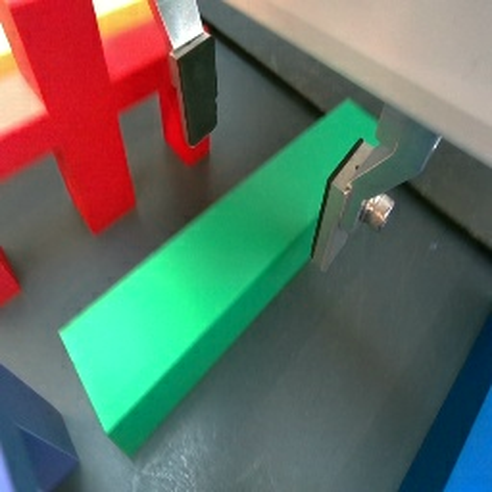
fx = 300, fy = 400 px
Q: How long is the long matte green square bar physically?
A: 7.8 inches
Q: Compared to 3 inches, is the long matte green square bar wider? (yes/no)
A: No
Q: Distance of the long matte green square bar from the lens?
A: 4.6 inches
